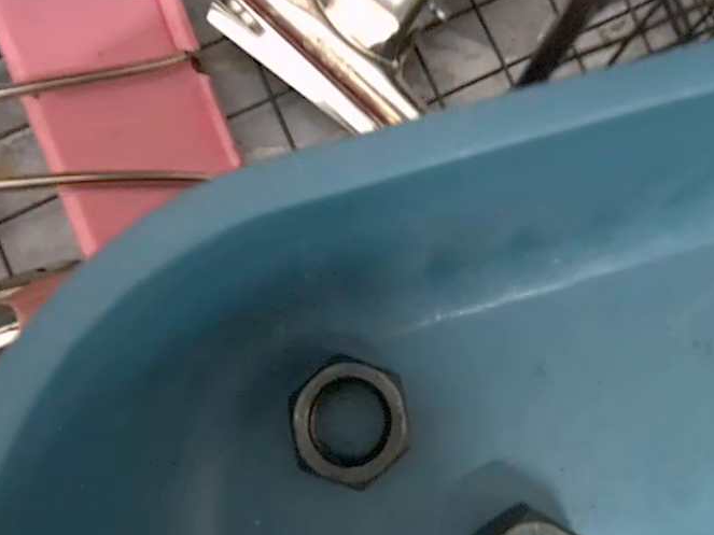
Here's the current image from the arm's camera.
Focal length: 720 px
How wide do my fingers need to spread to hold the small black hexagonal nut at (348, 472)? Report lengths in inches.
roughly 0.9 in

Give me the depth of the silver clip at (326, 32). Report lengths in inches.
The depth is 5.1 in.

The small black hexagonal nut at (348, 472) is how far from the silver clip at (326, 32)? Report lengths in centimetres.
Roughly 7.3 cm.

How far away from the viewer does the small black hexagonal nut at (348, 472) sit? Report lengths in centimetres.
The depth is 12.7 cm.

